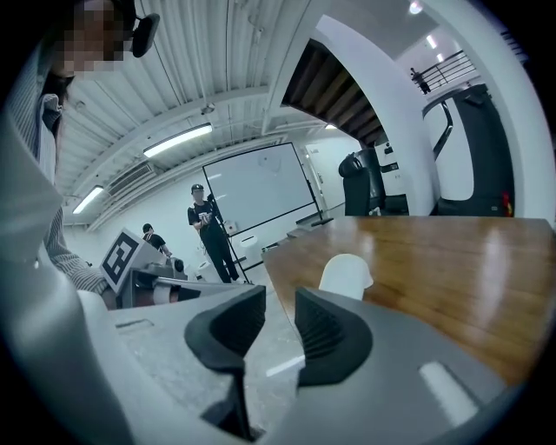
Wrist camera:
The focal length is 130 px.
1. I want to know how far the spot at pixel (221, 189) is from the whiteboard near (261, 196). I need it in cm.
48 cm
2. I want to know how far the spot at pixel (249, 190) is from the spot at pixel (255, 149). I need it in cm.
54 cm
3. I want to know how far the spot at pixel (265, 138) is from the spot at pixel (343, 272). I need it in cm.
350 cm
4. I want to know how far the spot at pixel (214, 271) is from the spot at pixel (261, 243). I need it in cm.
128 cm
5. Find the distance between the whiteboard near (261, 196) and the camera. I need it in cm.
156 cm
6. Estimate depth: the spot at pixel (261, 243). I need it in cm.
323 cm
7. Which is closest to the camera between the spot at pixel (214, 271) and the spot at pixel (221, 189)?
the spot at pixel (221, 189)
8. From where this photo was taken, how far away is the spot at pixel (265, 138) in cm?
292 cm
